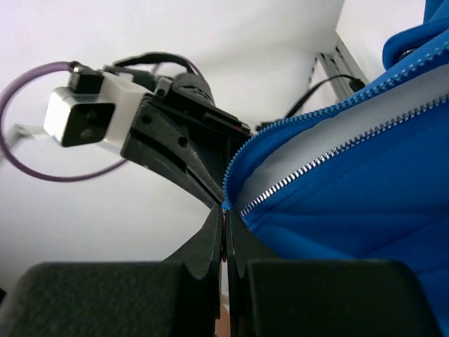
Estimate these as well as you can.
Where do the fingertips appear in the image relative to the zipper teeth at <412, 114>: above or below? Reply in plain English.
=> The fingertips appear below the zipper teeth at <412, 114> in the image.
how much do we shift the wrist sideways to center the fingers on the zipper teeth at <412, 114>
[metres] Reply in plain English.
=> The lateral move that lines the hand up with the zipper teeth at <412, 114> is 0.08 m to the right.
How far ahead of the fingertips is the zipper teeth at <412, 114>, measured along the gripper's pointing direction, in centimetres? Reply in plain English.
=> Ignoring sideways offset, the zipper teeth at <412, 114> is ahead of the fingertips along the approach axis by 1 cm.
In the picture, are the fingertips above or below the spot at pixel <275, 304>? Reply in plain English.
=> The fingertips appear above the spot at pixel <275, 304> in the picture.
